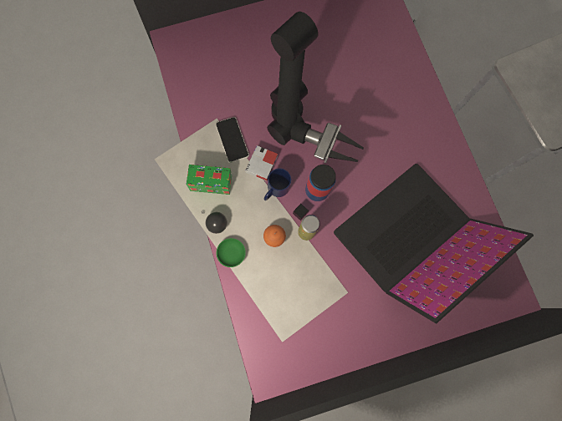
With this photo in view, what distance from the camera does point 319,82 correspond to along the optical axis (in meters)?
1.467

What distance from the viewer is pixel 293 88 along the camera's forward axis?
1.151 meters

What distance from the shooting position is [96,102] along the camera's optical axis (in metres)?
2.197

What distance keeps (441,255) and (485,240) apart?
0.409ft

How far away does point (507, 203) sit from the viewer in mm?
2162

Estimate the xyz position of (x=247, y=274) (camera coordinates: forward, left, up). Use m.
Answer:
(1.309, 0.103, -0.194)

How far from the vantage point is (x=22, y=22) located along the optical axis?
228.6 cm

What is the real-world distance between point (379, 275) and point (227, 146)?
622 mm

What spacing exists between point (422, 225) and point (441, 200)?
0.100m

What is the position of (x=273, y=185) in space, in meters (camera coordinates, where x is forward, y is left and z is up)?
(1.373, 0.026, 0.081)

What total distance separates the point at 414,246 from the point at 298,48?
0.687m

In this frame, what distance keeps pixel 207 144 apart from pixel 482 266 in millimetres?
879

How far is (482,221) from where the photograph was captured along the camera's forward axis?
1.321 meters

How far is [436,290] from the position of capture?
119.2 centimetres

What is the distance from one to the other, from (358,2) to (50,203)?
5.415 feet

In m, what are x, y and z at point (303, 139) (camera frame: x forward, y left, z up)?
(1.295, -0.068, 0.211)

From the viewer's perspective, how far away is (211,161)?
138.6 cm

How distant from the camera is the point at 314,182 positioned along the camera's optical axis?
4.041 ft
